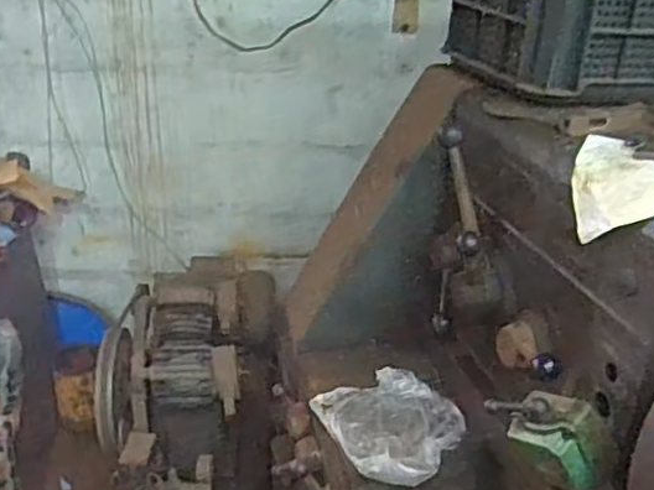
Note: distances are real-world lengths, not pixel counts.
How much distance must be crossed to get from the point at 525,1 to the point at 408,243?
0.409 m

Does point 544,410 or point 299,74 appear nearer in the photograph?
point 544,410

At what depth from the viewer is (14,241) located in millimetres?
1956

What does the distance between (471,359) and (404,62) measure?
1105mm

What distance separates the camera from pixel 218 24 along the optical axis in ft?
6.506

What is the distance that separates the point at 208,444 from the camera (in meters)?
1.474

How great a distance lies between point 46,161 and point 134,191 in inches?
9.50

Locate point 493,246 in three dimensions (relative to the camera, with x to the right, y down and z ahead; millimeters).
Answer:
(240, 5, 1096)

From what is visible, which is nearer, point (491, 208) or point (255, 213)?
point (491, 208)

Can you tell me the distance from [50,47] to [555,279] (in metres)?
1.496

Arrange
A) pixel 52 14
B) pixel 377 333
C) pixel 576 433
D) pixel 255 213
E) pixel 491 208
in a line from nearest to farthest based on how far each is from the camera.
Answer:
pixel 576 433 → pixel 491 208 → pixel 377 333 → pixel 52 14 → pixel 255 213

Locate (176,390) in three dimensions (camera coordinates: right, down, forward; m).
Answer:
(-0.280, 0.275, 1.419)

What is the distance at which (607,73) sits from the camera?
1.075 meters

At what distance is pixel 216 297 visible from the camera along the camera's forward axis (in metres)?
1.602

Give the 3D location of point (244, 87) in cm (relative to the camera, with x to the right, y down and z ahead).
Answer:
(-21.6, -41.3, 205.1)

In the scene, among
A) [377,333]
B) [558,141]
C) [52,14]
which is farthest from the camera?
[52,14]

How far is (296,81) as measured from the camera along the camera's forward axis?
2.047 m

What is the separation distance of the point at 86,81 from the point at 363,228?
1.039m

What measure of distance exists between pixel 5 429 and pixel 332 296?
0.948 m

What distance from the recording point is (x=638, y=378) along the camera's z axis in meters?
0.818

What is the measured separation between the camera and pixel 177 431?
57.23 inches

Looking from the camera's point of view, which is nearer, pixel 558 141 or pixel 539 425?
pixel 539 425

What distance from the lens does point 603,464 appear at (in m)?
0.834
